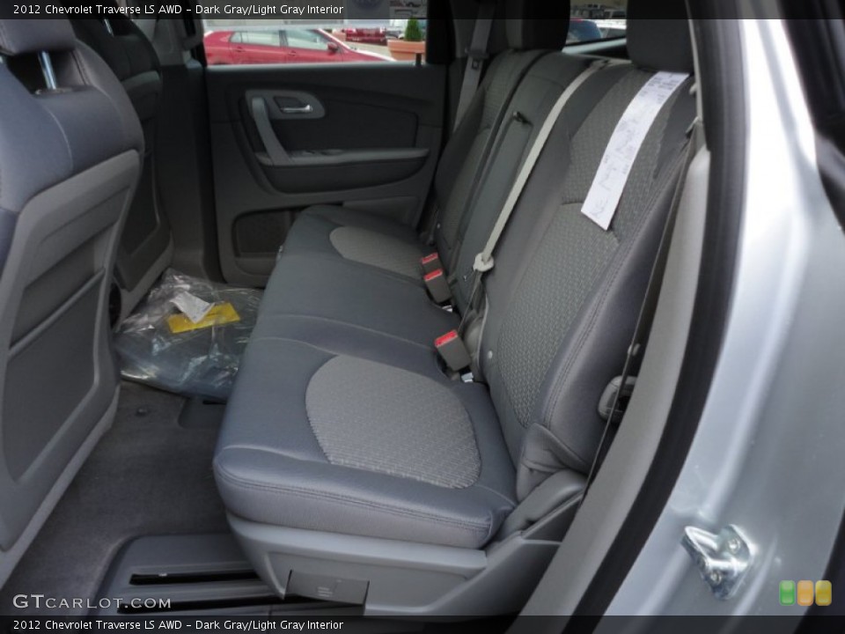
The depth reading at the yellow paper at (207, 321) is 2.80 metres.
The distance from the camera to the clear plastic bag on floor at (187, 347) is 2.69 metres.
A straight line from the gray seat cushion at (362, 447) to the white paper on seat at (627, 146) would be 0.65 metres long.
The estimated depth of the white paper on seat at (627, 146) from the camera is 1.74 metres.
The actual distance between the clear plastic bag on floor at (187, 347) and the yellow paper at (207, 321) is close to 0.13 metres.
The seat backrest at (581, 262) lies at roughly 1.76 metres from the camera.
